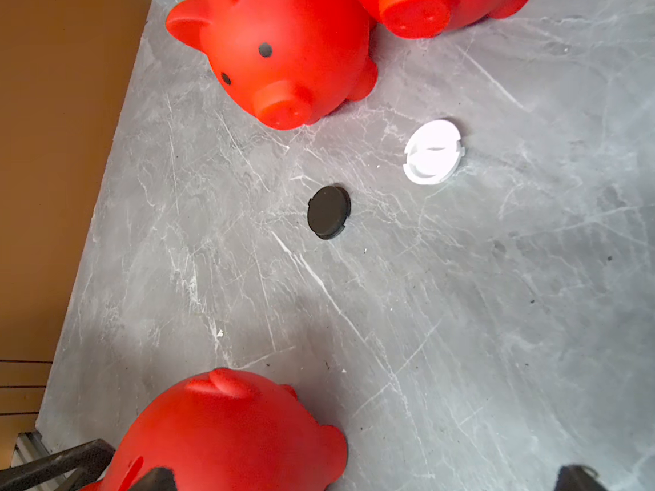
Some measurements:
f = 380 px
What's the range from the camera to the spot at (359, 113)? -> 10.8 in
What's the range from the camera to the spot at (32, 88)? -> 24.1 in
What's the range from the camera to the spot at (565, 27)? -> 7.4 in
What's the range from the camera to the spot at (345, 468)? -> 8.3 in
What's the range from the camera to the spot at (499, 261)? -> 7.1 in
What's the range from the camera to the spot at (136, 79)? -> 24.8 in
